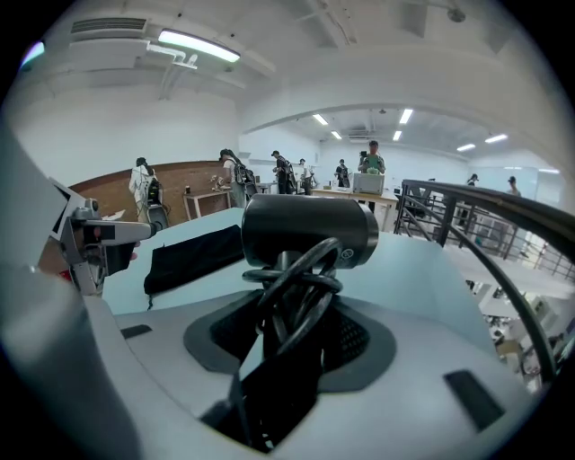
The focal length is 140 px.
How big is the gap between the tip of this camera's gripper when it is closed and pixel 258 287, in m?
0.19

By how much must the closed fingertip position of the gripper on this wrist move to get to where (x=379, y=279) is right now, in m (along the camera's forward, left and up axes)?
(0.162, -0.217, -0.069)

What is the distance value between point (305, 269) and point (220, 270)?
0.982ft

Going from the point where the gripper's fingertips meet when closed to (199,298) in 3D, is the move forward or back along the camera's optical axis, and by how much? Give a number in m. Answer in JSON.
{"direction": "forward", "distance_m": 0.119}

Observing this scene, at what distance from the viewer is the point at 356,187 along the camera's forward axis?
1731 mm

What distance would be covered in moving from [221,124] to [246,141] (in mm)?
814

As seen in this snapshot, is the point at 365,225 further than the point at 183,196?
No

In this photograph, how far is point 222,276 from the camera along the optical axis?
0.29 m

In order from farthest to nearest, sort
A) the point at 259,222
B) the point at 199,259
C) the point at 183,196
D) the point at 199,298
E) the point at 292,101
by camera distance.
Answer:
the point at 183,196 → the point at 292,101 → the point at 199,259 → the point at 199,298 → the point at 259,222

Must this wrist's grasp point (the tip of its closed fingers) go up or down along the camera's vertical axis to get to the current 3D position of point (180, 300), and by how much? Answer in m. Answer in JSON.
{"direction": "down", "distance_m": 0.097}

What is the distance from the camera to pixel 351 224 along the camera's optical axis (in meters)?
0.11

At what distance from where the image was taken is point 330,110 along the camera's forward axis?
185.2cm

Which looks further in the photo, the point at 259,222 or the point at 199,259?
the point at 199,259

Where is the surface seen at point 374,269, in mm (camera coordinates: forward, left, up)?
(306, -219, -108)

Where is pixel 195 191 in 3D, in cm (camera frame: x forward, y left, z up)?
(258.9, 204.2, 77.2)

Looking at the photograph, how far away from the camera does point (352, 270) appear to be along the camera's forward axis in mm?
307

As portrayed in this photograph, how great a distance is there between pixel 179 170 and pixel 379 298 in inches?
134.77

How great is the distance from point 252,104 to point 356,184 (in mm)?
2939

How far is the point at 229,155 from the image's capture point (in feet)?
6.94

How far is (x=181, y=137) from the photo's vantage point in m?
2.02

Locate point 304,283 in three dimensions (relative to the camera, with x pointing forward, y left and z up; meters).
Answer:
(0.083, -0.010, -0.036)

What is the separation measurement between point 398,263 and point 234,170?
7.742 feet

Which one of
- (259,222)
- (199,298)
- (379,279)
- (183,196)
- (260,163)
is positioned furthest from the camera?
(260,163)

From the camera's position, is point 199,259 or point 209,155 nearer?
point 199,259

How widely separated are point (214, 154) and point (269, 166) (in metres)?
1.87

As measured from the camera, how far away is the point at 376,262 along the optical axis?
32.8cm

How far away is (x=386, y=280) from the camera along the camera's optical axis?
263 millimetres
